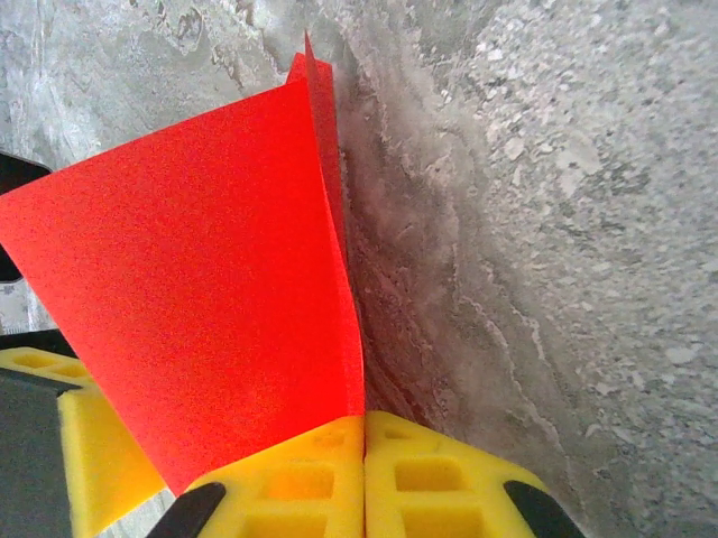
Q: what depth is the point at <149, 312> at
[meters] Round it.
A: 0.09 meters.
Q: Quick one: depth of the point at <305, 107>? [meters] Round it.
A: 0.09 meters.
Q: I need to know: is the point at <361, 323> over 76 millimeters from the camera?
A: Yes.
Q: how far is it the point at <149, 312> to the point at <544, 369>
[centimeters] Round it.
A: 8 centimeters.
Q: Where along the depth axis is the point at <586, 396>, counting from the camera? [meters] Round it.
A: 0.08 meters.
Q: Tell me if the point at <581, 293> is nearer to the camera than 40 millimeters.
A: No.
